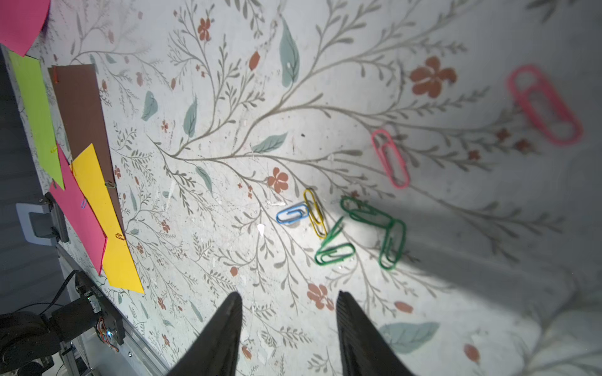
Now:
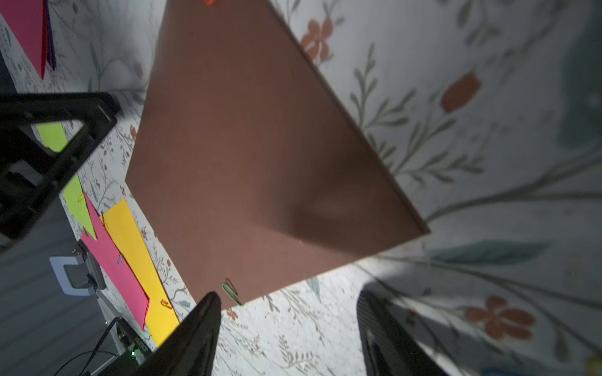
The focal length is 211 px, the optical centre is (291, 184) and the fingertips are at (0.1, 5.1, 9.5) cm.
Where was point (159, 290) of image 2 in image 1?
[115, 226]
